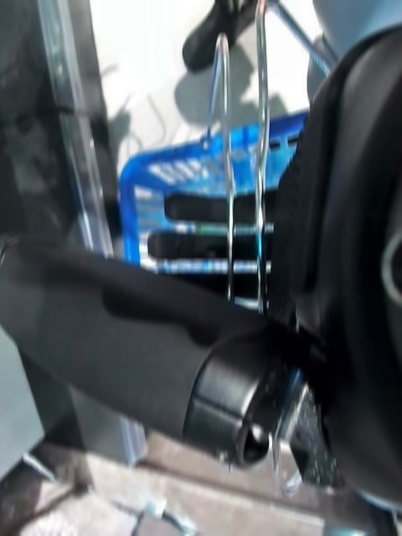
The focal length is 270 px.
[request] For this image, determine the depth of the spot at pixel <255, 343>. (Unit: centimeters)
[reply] About 6.2 centimetres.
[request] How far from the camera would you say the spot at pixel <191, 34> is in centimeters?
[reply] About 52.5 centimetres.
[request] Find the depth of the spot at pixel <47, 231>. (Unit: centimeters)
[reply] About 61.5 centimetres.
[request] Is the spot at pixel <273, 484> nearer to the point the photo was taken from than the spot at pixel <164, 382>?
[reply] No.
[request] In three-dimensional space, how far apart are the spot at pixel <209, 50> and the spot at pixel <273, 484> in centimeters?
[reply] About 100.2 centimetres.
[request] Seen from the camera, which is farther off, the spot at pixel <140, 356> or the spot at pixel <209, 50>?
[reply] The spot at pixel <209, 50>.
